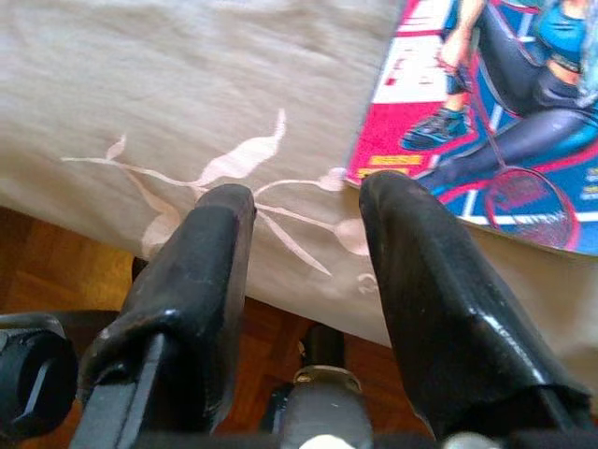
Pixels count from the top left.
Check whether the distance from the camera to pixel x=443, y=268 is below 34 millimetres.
Nope

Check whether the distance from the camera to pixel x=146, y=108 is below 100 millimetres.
Nope

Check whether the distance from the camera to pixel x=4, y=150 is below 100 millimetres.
Nope

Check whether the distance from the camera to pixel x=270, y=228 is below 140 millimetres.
Nope

